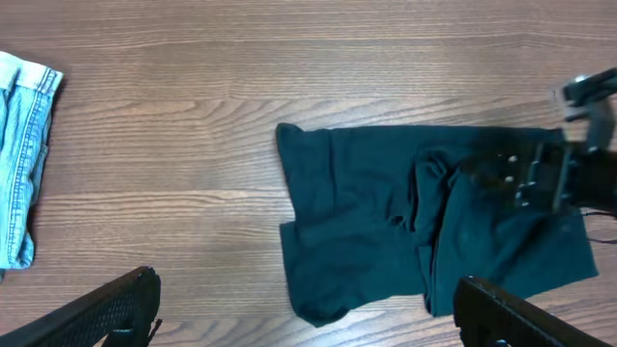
Measured along the approach axis, the fingertips are short of the cloth located at <399, 229> by 10.4 in.
Compared with the jaws, the cloth located at <399, 229> is off to the right.
